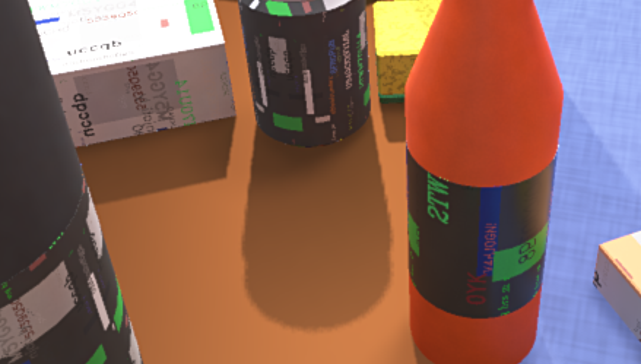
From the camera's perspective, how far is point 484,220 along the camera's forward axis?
1.130 feet

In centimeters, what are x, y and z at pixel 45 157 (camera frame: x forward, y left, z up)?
(25.9, 7.9, 0.7)

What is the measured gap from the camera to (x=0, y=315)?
265 mm

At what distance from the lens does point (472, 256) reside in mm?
359

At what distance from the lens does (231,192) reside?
515 millimetres

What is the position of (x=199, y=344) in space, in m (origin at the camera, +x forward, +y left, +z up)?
(0.436, 0.058, -0.077)

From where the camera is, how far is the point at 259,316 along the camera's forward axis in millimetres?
445

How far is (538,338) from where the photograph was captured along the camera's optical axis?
423mm

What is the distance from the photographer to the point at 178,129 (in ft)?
1.847

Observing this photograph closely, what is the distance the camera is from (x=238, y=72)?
1.986 ft

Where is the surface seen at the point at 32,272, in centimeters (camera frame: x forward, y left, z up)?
(26.6, 8.4, -2.6)

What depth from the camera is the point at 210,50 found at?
533 millimetres
